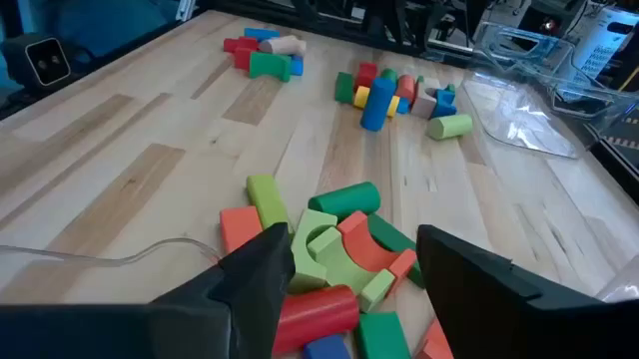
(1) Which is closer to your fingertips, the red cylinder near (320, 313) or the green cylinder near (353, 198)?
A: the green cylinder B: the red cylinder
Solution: B: the red cylinder
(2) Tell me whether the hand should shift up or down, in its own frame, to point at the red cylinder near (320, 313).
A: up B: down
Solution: B: down
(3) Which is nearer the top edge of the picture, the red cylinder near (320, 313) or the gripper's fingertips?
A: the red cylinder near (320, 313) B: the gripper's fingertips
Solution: B: the gripper's fingertips
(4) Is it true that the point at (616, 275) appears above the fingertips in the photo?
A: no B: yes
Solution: A: no
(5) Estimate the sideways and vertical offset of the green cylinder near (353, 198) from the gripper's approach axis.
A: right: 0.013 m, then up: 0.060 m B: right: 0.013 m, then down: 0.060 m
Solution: B: right: 0.013 m, then down: 0.060 m
